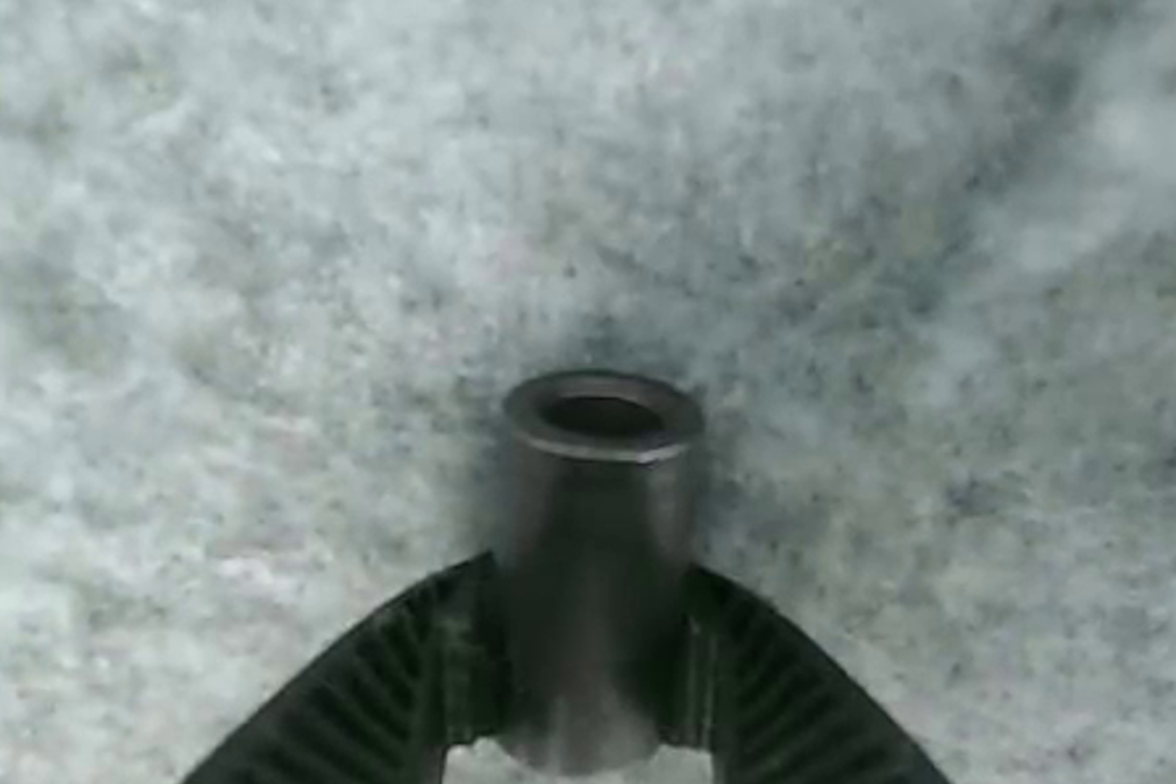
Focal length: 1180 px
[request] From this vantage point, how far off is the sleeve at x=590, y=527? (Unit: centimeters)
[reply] 10.1
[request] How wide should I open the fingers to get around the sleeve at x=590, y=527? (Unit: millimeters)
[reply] 17
